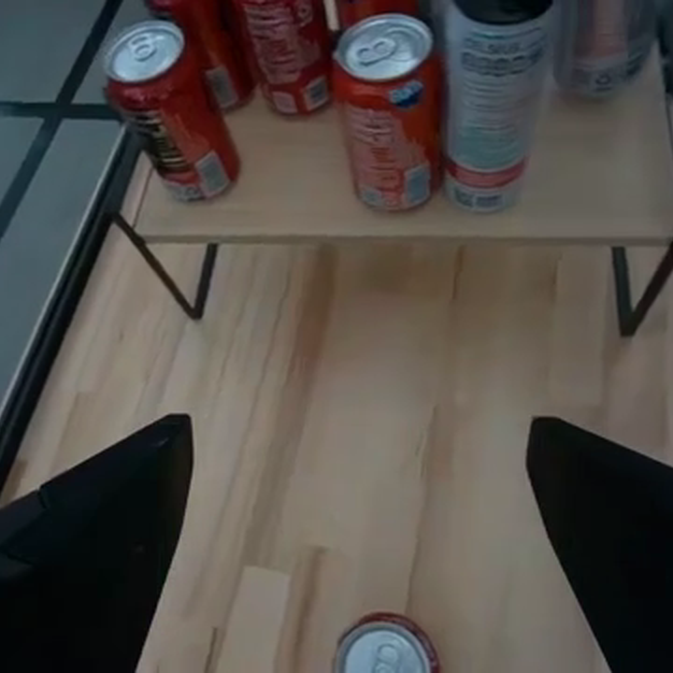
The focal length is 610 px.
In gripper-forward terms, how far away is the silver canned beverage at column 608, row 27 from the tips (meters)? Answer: 0.344 meters.
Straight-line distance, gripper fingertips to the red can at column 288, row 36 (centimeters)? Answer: 40.0 centimeters.
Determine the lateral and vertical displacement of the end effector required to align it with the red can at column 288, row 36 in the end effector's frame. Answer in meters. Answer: Left 0.027 meters and up 0.114 meters.
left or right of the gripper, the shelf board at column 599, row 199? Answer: Right.
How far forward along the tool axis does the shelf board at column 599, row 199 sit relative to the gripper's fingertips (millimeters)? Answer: 336 millimeters.
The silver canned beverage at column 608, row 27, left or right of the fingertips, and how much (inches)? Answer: Right 7.2 inches.
